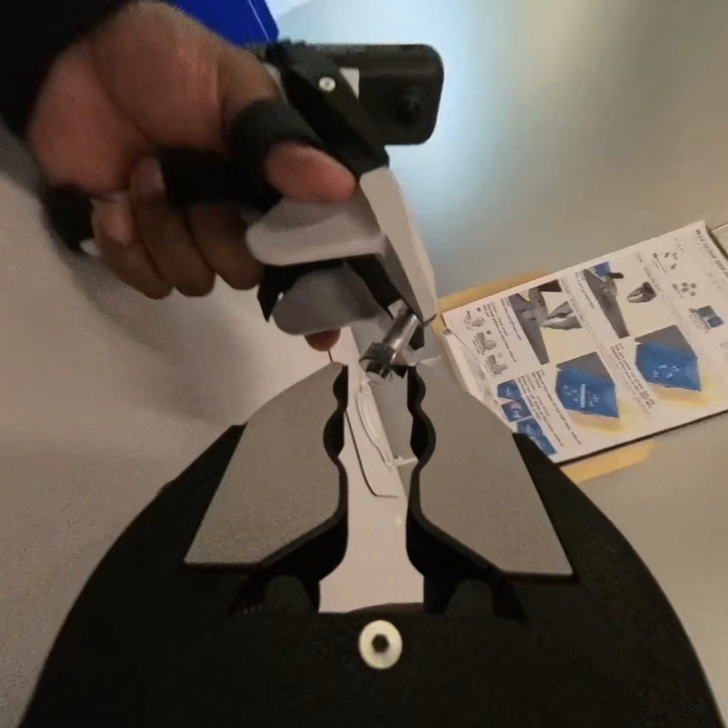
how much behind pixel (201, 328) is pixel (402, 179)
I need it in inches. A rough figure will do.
About 22 in.

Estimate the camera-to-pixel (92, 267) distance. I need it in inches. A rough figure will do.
Estimated at 7 in.

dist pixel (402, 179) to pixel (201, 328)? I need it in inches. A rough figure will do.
27 in

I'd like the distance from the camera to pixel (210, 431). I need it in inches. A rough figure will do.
Roughly 8 in.

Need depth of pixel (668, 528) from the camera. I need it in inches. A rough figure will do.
Depth: 18 in.

